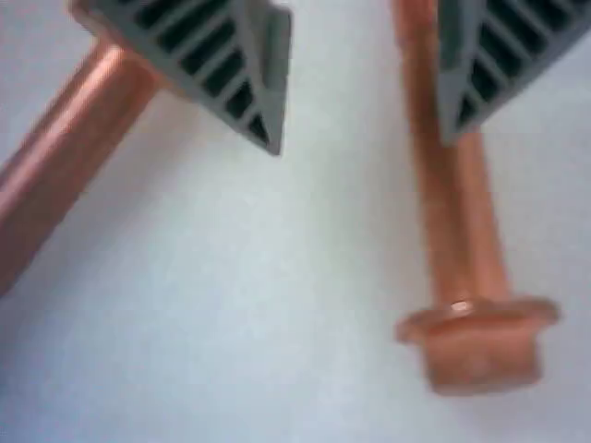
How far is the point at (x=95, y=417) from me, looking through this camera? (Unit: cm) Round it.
16cm.
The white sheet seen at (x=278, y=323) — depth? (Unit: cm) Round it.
15cm.
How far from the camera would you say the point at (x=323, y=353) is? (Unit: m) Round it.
0.16m.
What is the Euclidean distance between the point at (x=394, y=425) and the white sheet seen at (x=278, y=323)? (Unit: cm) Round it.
6cm.
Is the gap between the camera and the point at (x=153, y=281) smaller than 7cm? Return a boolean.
False
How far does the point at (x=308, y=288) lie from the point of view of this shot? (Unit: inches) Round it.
6in.
